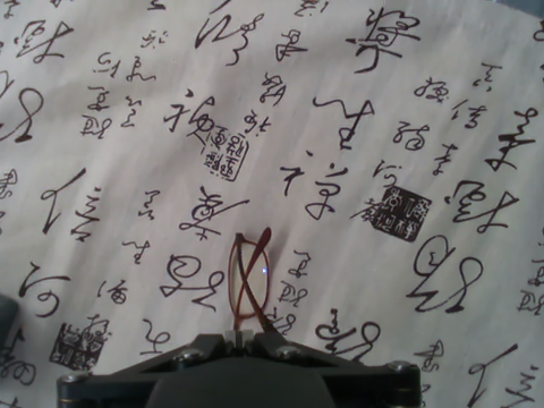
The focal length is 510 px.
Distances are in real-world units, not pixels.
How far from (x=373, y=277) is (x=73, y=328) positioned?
20.5 centimetres

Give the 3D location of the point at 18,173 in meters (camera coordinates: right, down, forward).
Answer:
(-0.171, -0.020, 0.339)

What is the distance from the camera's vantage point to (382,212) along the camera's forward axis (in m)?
0.337

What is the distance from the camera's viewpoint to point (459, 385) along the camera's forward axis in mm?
342

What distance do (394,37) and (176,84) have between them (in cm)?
14.3

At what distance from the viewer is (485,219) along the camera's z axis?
1.105 feet

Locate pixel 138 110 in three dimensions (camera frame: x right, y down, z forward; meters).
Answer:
(-0.088, -0.062, 0.334)

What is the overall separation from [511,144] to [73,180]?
0.940 feet

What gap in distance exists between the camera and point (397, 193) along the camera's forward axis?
0.337 m

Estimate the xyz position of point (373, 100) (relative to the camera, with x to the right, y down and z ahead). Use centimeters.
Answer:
(6.5, -6.7, 33.4)

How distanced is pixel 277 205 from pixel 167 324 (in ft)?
0.359

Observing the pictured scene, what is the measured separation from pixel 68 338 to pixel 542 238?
31.8 centimetres

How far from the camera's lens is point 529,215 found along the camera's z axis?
33.6cm

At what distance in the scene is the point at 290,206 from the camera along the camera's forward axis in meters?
0.338

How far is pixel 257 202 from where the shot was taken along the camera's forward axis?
1.109 feet

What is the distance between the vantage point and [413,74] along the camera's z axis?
33.3 centimetres

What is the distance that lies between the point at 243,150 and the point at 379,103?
93mm

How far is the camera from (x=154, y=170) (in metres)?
0.337
